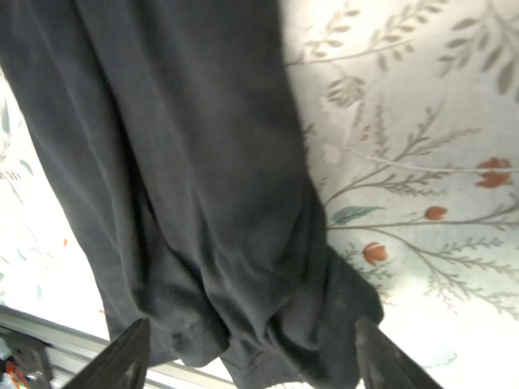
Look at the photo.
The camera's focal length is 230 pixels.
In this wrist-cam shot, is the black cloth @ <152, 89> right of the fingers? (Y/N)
N.
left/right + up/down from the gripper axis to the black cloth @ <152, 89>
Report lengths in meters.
0.051 m left, 0.082 m up.
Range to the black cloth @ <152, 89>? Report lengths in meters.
0.120 m.
